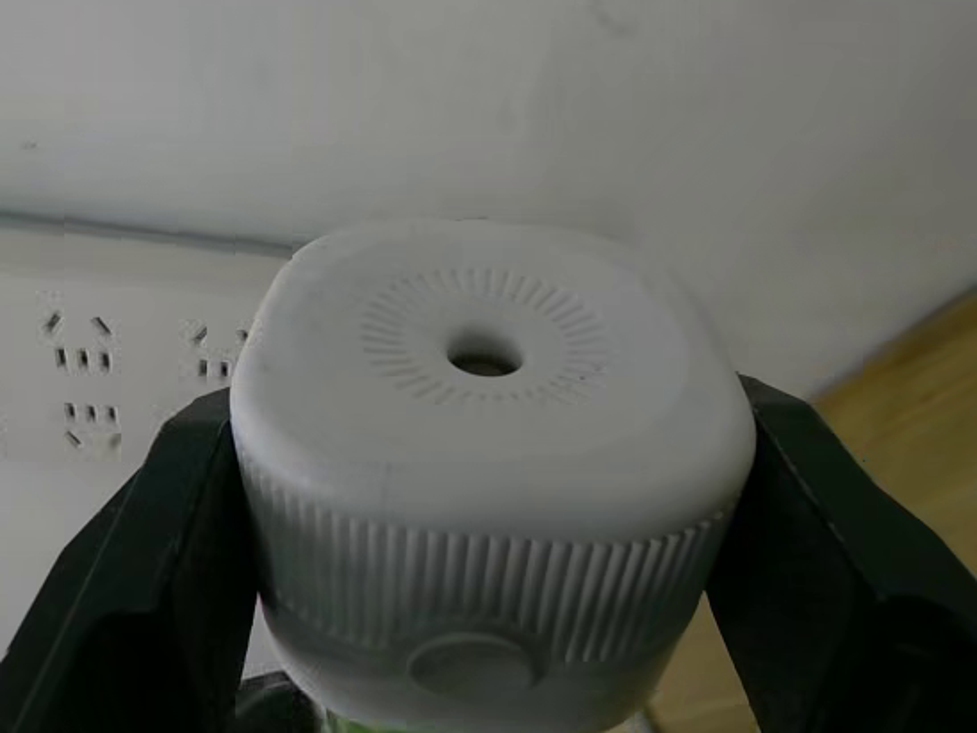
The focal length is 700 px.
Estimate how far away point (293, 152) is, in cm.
18.2
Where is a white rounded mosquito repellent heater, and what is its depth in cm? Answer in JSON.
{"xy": [491, 421], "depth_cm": 7.0}
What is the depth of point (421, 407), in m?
0.072
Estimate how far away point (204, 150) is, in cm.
18.1
